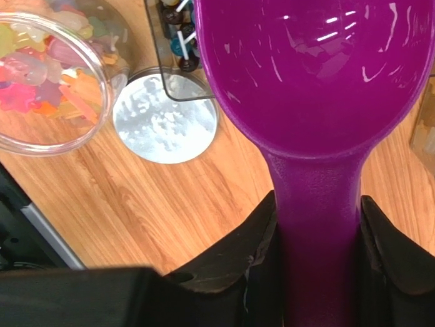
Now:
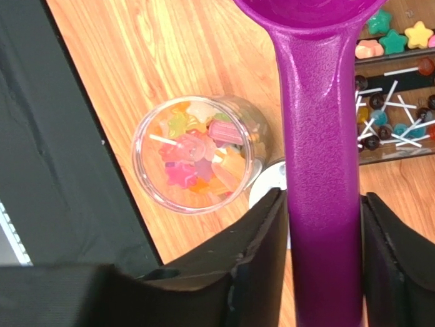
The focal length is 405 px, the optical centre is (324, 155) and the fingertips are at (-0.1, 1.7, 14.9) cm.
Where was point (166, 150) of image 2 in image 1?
out of view
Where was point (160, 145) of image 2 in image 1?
out of view
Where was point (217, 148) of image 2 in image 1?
[63, 69]
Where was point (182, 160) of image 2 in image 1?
[17, 82]
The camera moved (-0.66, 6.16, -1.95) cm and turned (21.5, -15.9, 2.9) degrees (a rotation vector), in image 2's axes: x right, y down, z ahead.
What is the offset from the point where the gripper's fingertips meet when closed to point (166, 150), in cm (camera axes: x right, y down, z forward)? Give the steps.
Same point in image 1: out of view, so can't triangulate
Depth ≈ 30.2 cm
Right of the camera = (x - centre x) × depth / focal length = (166 - 324) × 30.2 / 405 = -11.8 cm
Down from the camera = (y - centre y) × depth / focal length = (150 - 155) × 30.2 / 405 = -0.4 cm
From the fingertips = (right, down, depth) - fingertips = (-11.8, -0.4, 30.2) - (-0.1, 1.7, 14.9) = (-11.7, -2.1, 15.3) cm
Is that point where the fingertips would close? no
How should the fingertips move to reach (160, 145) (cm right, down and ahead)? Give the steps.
Same point in image 1: out of view, so can't triangulate
Depth ≈ 29.8 cm
Right of the camera = (x - centre x) × depth / focal length = (160 - 324) × 29.8 / 405 = -12.1 cm
Down from the camera = (y - centre y) × depth / focal length = (145 - 155) × 29.8 / 405 = -0.7 cm
From the fingertips = (right, down, depth) - fingertips = (-12.1, -0.7, 29.8) - (-0.1, 1.7, 14.9) = (-12.0, -2.4, 14.9) cm
Is that point where the fingertips would close? no
